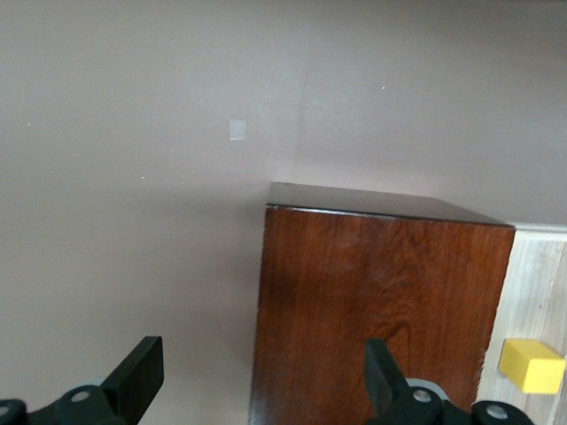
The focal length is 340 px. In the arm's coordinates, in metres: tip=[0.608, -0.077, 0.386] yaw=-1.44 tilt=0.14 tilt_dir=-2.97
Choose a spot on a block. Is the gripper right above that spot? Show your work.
Block: at (528, 363)
Where the gripper would land: (274, 238)
Offset right in the image ≈ 0.317 m
Offset up in the image ≈ -0.190 m
Image right, in the arm's axes = (cos(yaw), sin(yaw)) = (cos(-1.44), sin(-1.44)) = (0.130, -0.991)
Image up, in the arm's axes = (-sin(yaw), cos(yaw)) = (0.991, 0.130)
Move = offset right * image right + offset up * image up = 0.317 * (0.130, -0.991) + (-0.190) * (0.991, 0.130) = (-0.147, -0.339) m
New position = tip + move = (0.608, -0.077) + (-0.147, -0.339) = (0.461, -0.416) m
Length of the move = sqrt((-0.147)^2 + (-0.339)^2) = 0.369 m
Lined up (within 0.02 m)? 0.369 >= 0.02, so no
